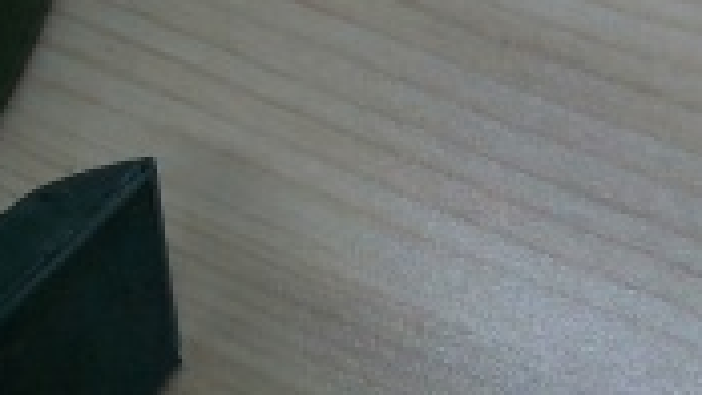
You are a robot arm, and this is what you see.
The real-world distance between the spot at pixel 699,280 and the spot at pixel 54,227 is approximately 7 cm.
The spot at pixel 66,227 and the spot at pixel 558,203 are 6 cm apart.
Seen from the camera, the spot at pixel 699,280 lies at a depth of 10 cm.
The camera sees the spot at pixel 607,300 at a depth of 10 cm.
Checking the spot at pixel 538,324 against the spot at pixel 66,227, the farther from the camera turns out to be the spot at pixel 538,324.
The spot at pixel 54,227 lies at roughly 7 cm from the camera.
From the lens, the spot at pixel 558,203 is about 11 cm away.
The z-distance from the camera to the spot at pixel 300,78 is 12 cm.
